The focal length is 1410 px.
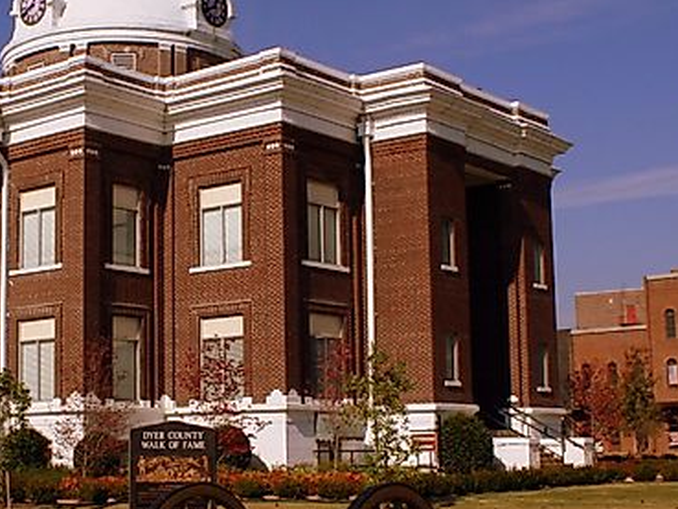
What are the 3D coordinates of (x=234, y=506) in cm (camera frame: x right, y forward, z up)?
(-77, 1034, -186)

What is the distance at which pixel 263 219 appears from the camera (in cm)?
3799

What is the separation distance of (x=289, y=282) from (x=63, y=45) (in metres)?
13.6

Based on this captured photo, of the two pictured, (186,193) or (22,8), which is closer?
(186,193)

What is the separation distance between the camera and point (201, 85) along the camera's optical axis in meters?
39.8

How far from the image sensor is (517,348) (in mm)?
43301

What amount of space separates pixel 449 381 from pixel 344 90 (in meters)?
8.57

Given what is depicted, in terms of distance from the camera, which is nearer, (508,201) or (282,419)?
(282,419)

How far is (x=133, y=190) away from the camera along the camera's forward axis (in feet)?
129

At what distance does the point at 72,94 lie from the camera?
3766 centimetres

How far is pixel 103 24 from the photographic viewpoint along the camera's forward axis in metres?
45.7

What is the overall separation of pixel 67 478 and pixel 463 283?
1473 centimetres

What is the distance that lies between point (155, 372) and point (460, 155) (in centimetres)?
1086

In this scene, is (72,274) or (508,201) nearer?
(72,274)

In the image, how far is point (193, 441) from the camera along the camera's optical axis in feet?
46.9

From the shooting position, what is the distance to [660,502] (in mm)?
29979

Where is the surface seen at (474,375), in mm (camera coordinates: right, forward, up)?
(4191, 44486, -3774)

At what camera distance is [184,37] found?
151ft

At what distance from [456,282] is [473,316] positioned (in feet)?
14.2

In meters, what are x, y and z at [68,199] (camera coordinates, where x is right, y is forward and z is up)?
(-7.31, 37.69, 1.50)

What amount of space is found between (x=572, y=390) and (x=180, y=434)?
36406 millimetres
